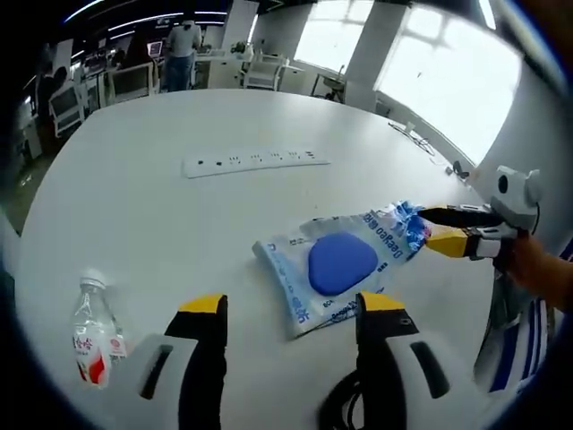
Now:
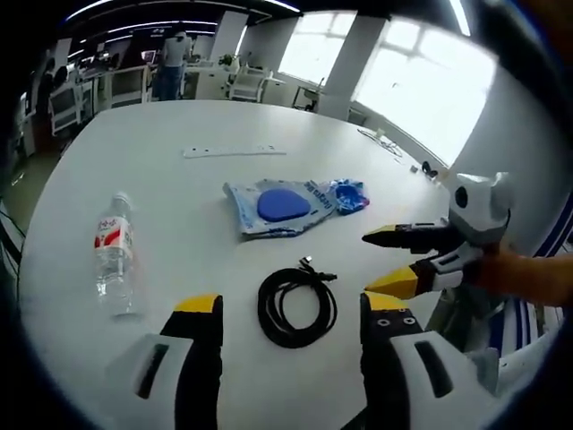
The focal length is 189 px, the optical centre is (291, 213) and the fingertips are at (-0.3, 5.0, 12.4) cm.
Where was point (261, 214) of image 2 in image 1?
[317, 286]
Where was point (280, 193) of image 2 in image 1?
[338, 240]
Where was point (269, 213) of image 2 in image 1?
[328, 283]
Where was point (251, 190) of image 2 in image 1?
[296, 242]
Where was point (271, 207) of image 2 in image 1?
[330, 270]
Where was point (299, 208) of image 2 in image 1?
[364, 263]
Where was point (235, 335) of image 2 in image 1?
out of view
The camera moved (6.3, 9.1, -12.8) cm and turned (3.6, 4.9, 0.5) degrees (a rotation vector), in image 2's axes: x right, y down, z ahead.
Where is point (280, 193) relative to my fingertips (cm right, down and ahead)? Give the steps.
Same point in image 1: (338, 240)
Lens distortion: small
Corrected for the turn = (338, 240) rotated by (-3.6, -4.9, -0.5) degrees = (322, 251)
Disparity in y = 251 − 193 = 58 px
Pixels from centre = 251 − 213 = 38 px
Depth = (focal length × move down − pixels from centre × move ahead) ÷ disparity = (189 × 9.1 − 38 × (-12.8)) ÷ 58 = (1719.9 − (-486.4)) ÷ 58 = 2206.3 ÷ 58 = 38.0 cm
Right of the camera = (x − centre x) × depth ÷ focal length = (280 − 291) × 38.0 ÷ 189 = -2.2 cm
Down from the camera = (y − centre y) × depth ÷ focal length = (193 − 213) × 38.0 ÷ 189 = -4.0 cm
Offset = (right, down, depth) − fingertips = (-2.2, -4.0, 38.0) − (-0.3, 5.0, 12.4) = (-1.9, -9.0, 25.6) cm
Between the fingers? no
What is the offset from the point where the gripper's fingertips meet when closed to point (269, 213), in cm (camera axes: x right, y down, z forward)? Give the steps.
Same point in image 1: (328, 283)
Lens distortion: small
Corrected for the turn = (328, 283) rotated by (-3.6, -4.9, -0.5) degrees = (313, 296)
Disparity in y = 296 − 213 = 83 px
Pixels from centre = 296 − 213 = 83 px
Depth = (focal length × move down − pixels from centre × move ahead) ÷ disparity = (189 × 9.1 − 83 × (-12.8)) ÷ 83 = (1719.9 − (-1062.4)) ÷ 83 = 2782.3 ÷ 83 = 33.5 cm
Right of the camera = (x − centre x) × depth ÷ focal length = (269 − 291) × 33.5 ÷ 189 = -3.9 cm
Down from the camera = (y − centre y) × depth ÷ focal length = (213 − 213) × 33.5 ÷ 189 = 0.0 cm
Offset = (right, down, depth) − fingertips = (-3.9, 0.0, 33.5) − (-0.3, 5.0, 12.4) = (-3.6, -5.0, 21.1) cm
Between the fingers? no
